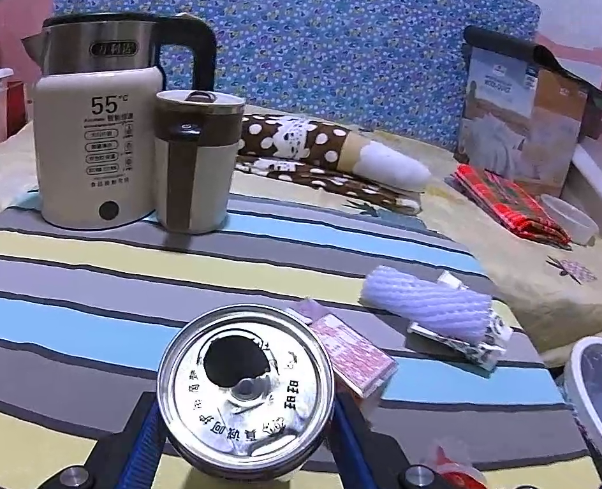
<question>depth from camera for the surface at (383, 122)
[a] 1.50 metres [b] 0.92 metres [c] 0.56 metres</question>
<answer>[a]</answer>
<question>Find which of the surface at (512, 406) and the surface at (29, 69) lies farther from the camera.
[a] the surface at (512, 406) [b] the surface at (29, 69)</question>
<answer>[b]</answer>
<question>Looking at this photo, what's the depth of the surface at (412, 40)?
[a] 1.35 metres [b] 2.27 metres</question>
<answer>[a]</answer>
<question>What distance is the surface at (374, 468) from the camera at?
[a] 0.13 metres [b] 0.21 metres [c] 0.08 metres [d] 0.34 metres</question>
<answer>[c]</answer>
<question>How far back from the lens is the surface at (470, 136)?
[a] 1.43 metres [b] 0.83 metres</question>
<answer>[a]</answer>
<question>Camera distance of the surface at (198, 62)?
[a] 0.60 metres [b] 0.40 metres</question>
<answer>[b]</answer>
